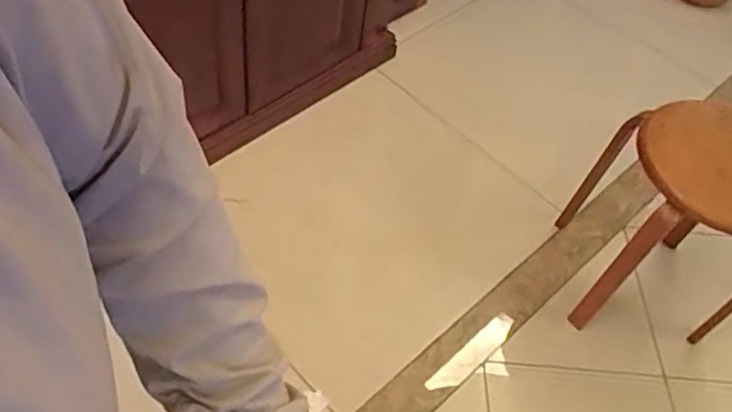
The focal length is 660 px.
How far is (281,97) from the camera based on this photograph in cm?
191.5

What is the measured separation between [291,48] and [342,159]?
34.8 centimetres

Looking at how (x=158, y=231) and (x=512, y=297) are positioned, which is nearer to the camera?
(x=158, y=231)

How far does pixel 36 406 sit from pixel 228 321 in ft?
0.48

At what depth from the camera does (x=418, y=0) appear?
81.55 inches

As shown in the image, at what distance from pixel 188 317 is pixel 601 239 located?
1539 millimetres

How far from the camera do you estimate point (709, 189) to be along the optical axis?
4.009 ft

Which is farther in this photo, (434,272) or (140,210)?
(434,272)

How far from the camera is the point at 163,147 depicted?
0.29m

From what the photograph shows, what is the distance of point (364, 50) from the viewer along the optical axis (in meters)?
1.80

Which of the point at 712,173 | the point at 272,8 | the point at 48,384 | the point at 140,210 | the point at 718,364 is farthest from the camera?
the point at 272,8

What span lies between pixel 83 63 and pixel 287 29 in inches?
63.13

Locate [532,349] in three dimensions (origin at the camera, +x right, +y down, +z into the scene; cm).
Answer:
(37.0, 32.1, 148.7)

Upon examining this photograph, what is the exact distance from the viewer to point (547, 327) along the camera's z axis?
1518mm

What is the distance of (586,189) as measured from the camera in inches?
63.02

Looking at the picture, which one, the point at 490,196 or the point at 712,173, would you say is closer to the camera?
the point at 712,173

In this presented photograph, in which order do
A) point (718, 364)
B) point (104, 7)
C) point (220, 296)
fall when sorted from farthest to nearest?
point (718, 364) > point (220, 296) > point (104, 7)

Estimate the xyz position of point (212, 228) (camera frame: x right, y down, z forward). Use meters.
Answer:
(-0.075, 0.011, 0.314)

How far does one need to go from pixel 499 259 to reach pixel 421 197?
0.27m

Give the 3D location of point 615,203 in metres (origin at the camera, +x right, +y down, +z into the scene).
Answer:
(0.630, -0.007, 1.707)

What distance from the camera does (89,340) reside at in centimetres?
21.6

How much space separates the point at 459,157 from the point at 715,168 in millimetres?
717

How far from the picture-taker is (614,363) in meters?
1.46
